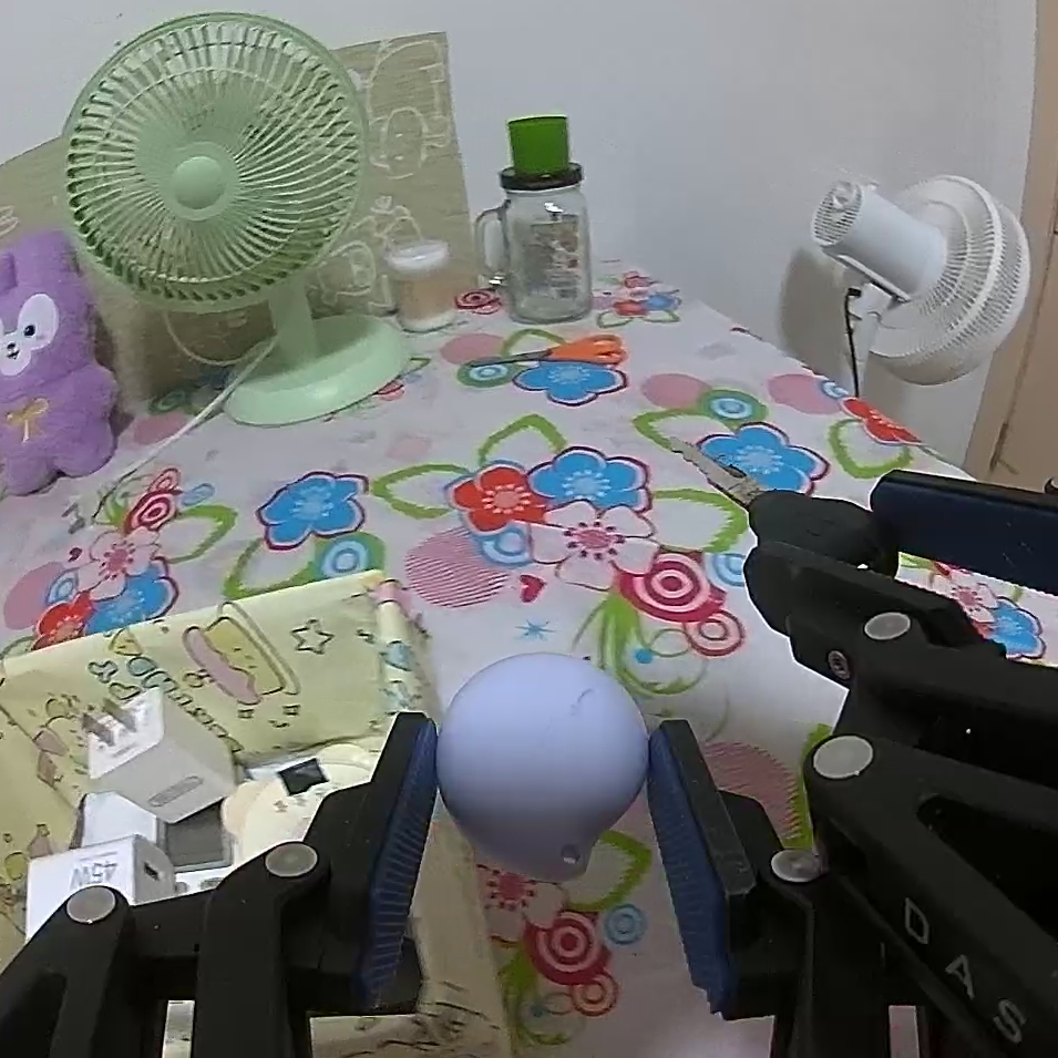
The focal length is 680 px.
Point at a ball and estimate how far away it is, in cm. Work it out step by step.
Pixel: (537, 740)
Opposite edges: (453, 699), (620, 816)
Size in the image = √((620 - 453)² + (816 - 699)²) = 204 px
Actual size ≈ 3.7 cm
Depth = focal length · actual size / size in the image = 680 · 3.7 / 204 = 12.3 cm
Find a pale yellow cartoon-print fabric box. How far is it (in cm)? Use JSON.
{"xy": [297, 670], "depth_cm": 23.8}
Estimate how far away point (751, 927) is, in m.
0.070
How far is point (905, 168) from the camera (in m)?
0.794
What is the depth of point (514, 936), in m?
0.222
